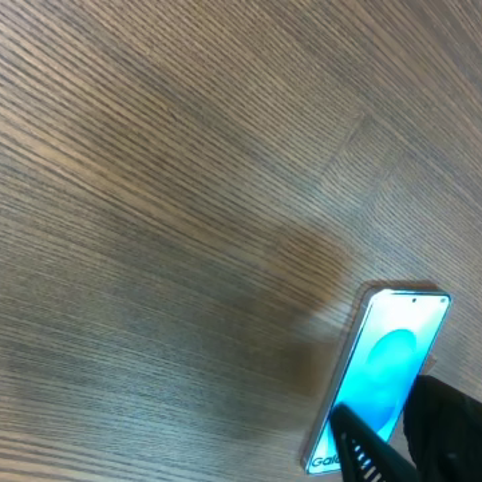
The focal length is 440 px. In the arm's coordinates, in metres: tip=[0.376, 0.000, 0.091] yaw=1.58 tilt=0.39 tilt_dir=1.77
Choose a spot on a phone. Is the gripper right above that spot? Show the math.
Phone: pixel (403, 313)
Spot straight below the gripper: (108, 234)
Gap right in the image ~ 0.180 m
Gap up in the image ~ -0.076 m
Image right, in the arm's axes = (cos(yaw), sin(yaw)) = (cos(1.58), sin(1.58)) = (-0.009, 1.000)
Image up, in the arm's axes = (-sin(yaw), cos(yaw)) = (-1.000, -0.009)
Move = gap right * image right + gap up * image up = 0.180 * (-0.009, 1.000) + (-0.076) * (-1.000, -0.009) = (0.074, 0.181) m
Target = tip + move = (0.376, 0.000) + (0.074, 0.181) = (0.450, 0.181) m
Length of the move = sqrt(0.074**2 + 0.181**2) = 0.196 m
Lined up (within 0.02 m)? 0.196 >= 0.02, so no
